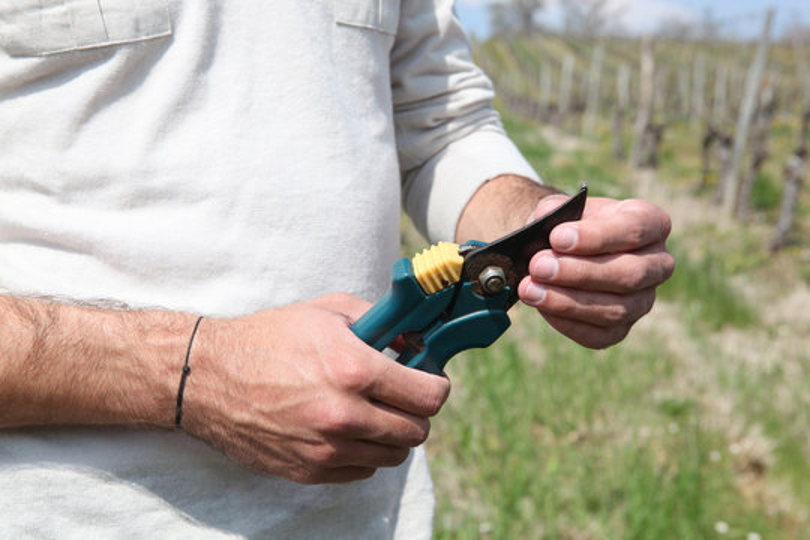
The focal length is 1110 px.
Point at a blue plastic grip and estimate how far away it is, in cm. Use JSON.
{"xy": [432, 320], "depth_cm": 63.0}
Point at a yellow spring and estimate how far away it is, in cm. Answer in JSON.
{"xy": [438, 267], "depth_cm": 60.4}
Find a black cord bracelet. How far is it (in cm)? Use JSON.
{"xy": [183, 378], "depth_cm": 59.8}
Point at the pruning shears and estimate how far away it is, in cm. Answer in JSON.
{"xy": [456, 294], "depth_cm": 62.1}
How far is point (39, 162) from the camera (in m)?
0.626
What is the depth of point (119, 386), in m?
0.599
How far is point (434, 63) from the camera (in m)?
0.774
